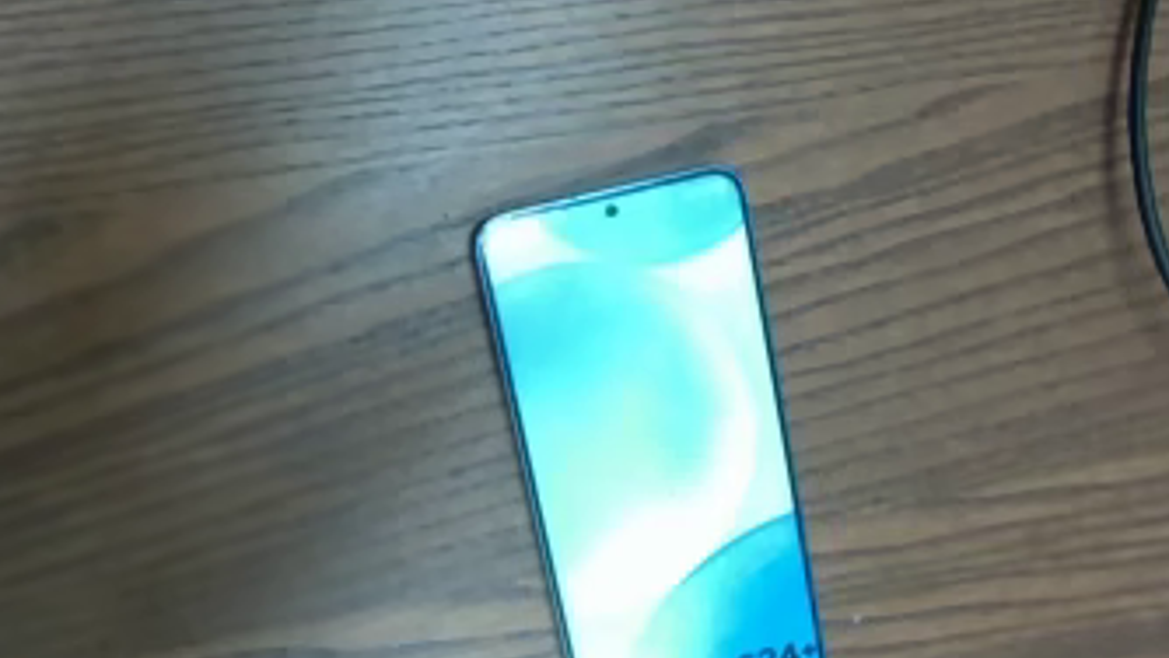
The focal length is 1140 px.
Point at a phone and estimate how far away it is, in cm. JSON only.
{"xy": [617, 267], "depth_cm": 30.6}
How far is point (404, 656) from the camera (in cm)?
32.2
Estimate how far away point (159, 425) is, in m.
0.299
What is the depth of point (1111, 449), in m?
0.353
